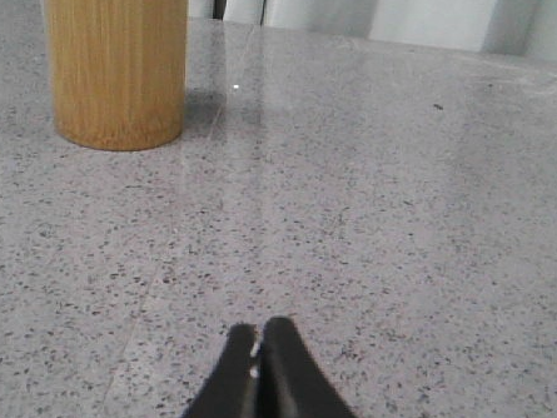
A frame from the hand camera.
Question: Tell me the distance between the camera and point (x=522, y=285).
Answer: 28.8 cm

Question: how far away is point (x=83, y=366) from the camera in this shot
Answer: 21.3 cm

Question: the depth at point (x=74, y=307)?
Answer: 23.7 cm

Question: Determine whether point (x=439, y=9) or point (x=433, y=351) is closer to the camera.
Answer: point (x=433, y=351)

